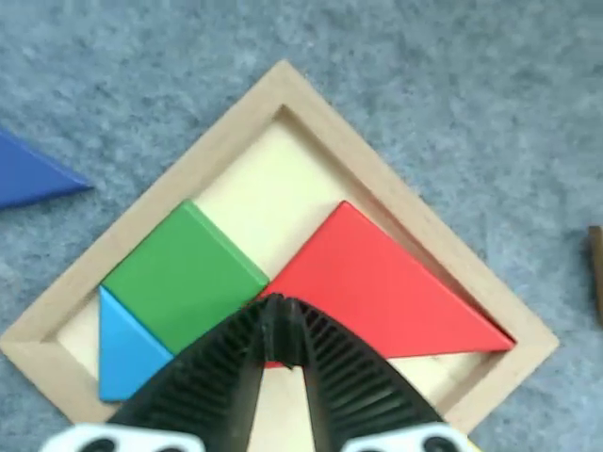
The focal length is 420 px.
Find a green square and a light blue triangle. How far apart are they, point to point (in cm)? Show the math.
Green square: pixel (187, 277), depth: about 12.8 cm
Light blue triangle: pixel (130, 355), depth: about 12.8 cm
Difference in the image plane: about 2.9 cm
Depth difference = 12.8 - 12.8 = 0.0 cm
Total distance = sqrt(difference in the image plane^2 + depth difference^2) = sqrt(2.9^2 + 0.0^2) = 2.9 cm
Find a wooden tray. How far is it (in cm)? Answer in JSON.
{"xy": [281, 148], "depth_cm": 13.5}
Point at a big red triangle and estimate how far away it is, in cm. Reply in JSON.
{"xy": [350, 270], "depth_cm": 12.7}
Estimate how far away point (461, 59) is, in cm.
13.7
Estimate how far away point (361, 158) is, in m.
0.129
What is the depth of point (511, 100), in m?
0.137
